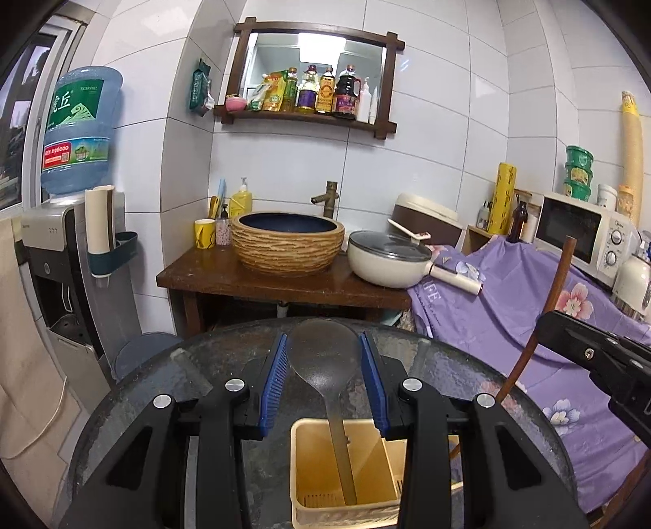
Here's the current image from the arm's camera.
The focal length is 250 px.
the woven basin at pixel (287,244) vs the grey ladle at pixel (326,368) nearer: grey ladle
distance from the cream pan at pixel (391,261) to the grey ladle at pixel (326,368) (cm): 61.9
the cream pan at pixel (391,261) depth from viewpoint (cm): 69.2
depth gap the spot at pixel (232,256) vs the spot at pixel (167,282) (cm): 20.5
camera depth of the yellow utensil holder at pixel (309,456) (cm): 16.3
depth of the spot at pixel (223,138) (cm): 90.6
